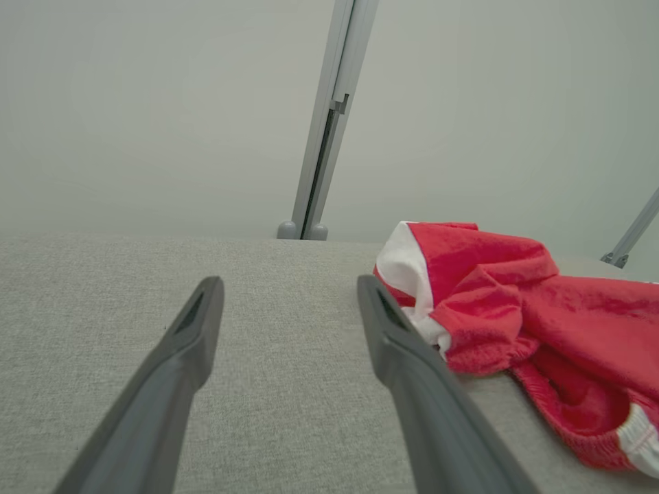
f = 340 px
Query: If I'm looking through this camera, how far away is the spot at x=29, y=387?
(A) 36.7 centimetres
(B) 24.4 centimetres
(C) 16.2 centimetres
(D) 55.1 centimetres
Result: (C) 16.2 centimetres
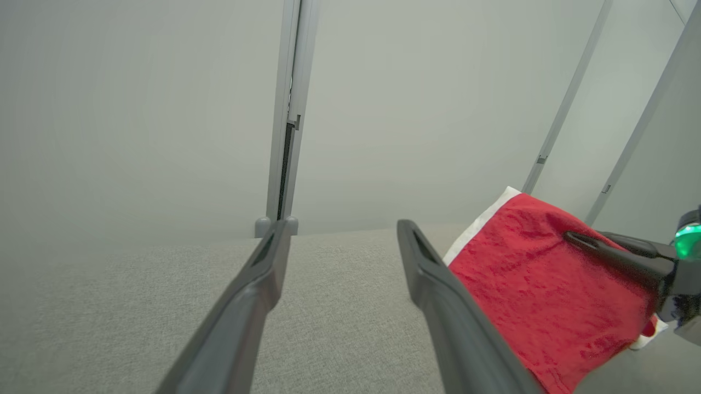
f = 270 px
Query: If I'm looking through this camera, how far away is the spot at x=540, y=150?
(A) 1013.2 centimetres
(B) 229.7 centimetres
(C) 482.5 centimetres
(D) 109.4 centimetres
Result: (D) 109.4 centimetres
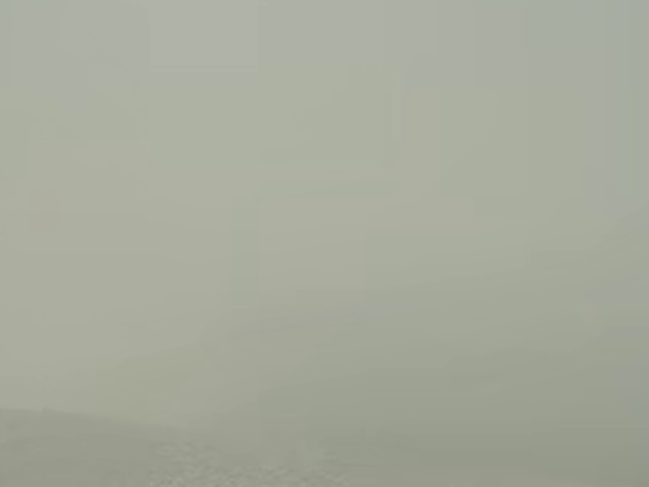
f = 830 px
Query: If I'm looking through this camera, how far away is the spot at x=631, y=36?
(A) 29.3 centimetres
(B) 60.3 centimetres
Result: (B) 60.3 centimetres
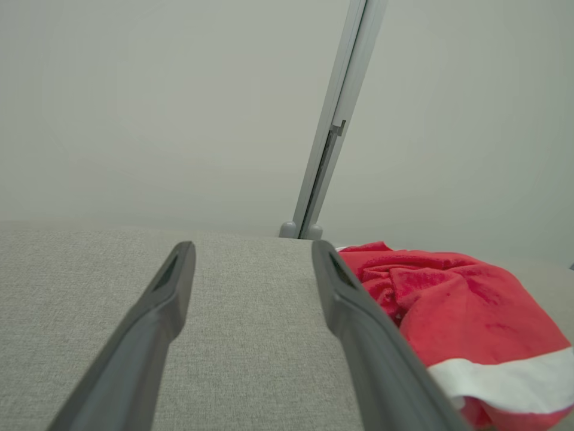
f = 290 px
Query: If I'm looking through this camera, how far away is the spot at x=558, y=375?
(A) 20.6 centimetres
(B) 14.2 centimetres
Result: (A) 20.6 centimetres
